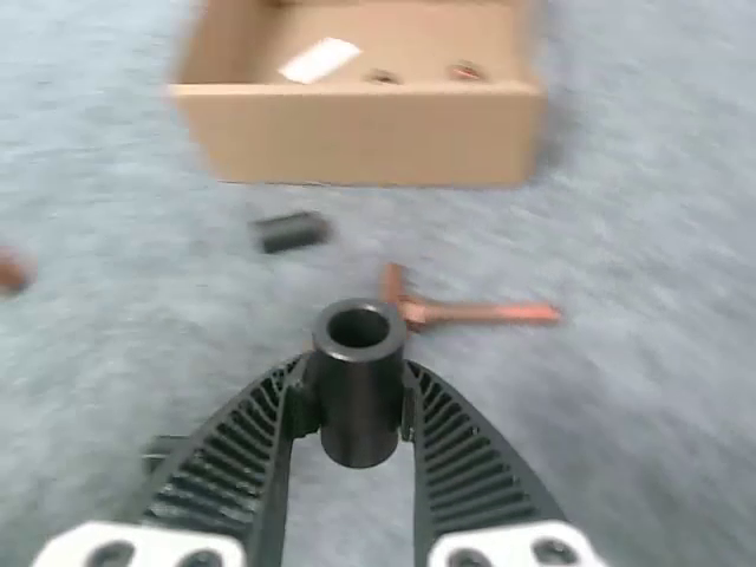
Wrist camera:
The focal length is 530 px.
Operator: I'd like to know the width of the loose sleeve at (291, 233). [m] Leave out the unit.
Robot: 0.019
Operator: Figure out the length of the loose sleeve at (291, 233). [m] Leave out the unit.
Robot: 0.038
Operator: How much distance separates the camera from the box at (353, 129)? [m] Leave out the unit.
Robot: 0.279
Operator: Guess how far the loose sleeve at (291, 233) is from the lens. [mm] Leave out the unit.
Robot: 286
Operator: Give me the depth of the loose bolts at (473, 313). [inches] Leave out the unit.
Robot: 10.1
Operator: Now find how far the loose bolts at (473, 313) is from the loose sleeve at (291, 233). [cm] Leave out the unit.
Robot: 10.6
